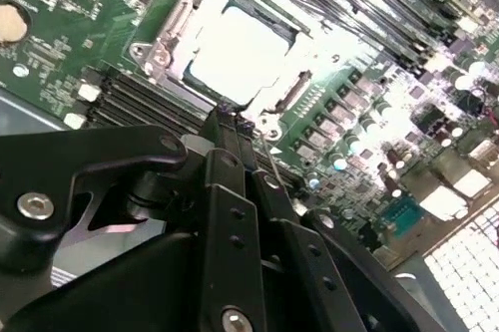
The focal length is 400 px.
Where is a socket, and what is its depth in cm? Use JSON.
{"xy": [176, 23], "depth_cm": 20.5}
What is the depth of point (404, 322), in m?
0.089
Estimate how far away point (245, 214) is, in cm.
9.3
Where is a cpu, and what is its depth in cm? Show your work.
Location: (239, 49)
Endpoints: (218, 92), (263, 24)
Span in the image = √((263 − 218)² + (92 − 24)²) = 82 px
True span ≈ 4.3 cm
Distance = focal length × true span / span in the image = 400 × 4.3 / 82 = 21.0 cm
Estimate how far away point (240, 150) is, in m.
0.136
